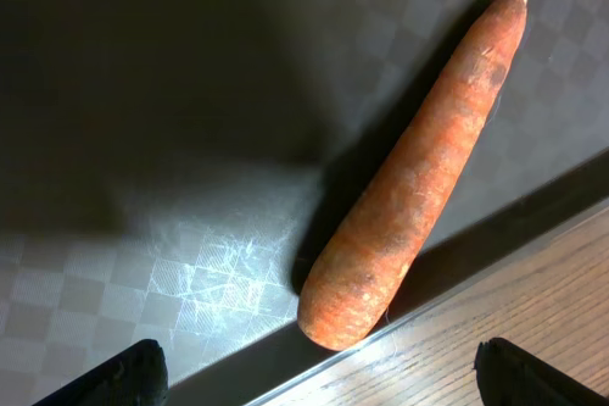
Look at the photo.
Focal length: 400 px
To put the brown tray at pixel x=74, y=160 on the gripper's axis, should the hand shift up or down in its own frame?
It's up.

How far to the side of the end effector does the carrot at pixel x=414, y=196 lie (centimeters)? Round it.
For the carrot at pixel x=414, y=196: 3 cm right.

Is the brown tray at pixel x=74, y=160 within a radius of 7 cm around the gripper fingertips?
No

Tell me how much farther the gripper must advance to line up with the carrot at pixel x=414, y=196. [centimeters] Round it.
4 cm from the fingertips.

